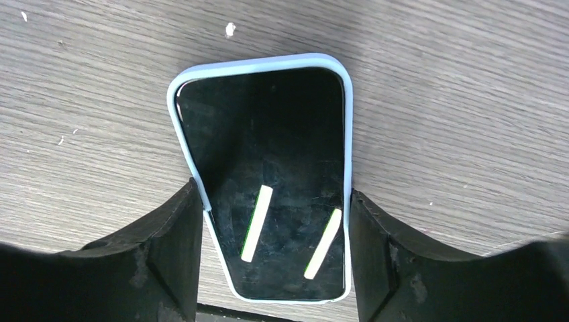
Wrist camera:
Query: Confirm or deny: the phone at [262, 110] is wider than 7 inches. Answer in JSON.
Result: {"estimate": false}
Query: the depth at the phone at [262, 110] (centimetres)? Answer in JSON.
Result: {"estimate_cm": 12.8}
